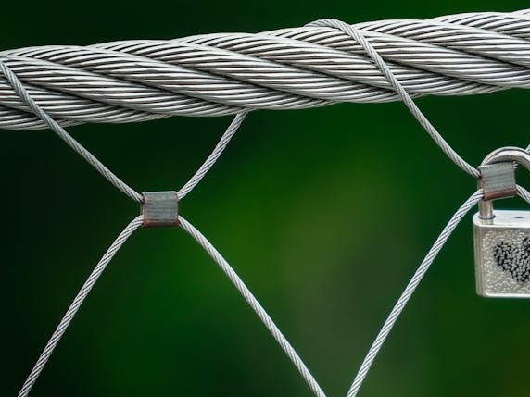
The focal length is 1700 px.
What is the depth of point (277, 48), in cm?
35.1
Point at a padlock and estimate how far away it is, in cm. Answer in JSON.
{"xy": [515, 233], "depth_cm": 39.3}
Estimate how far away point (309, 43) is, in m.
0.35
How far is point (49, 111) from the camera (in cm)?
35.7
